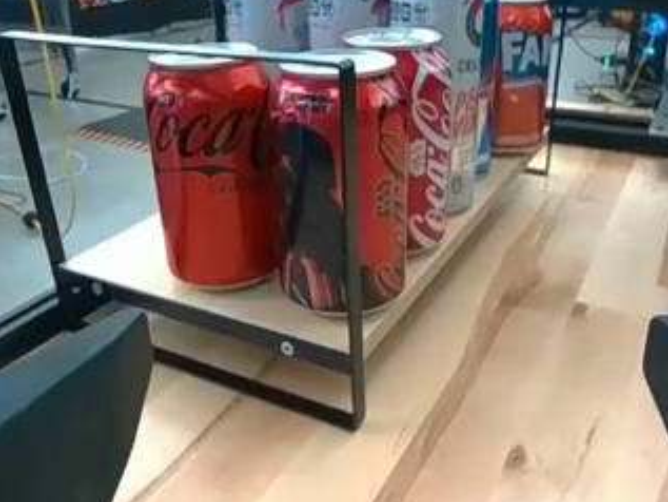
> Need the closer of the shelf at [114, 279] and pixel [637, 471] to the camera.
pixel [637, 471]
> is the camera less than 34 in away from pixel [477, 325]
yes
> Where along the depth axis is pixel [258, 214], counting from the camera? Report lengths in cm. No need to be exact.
about 35 cm
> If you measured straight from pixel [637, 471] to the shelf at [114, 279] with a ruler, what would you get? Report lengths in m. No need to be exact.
about 0.28 m
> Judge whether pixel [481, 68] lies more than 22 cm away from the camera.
yes
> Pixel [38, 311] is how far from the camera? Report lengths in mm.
about 409 mm
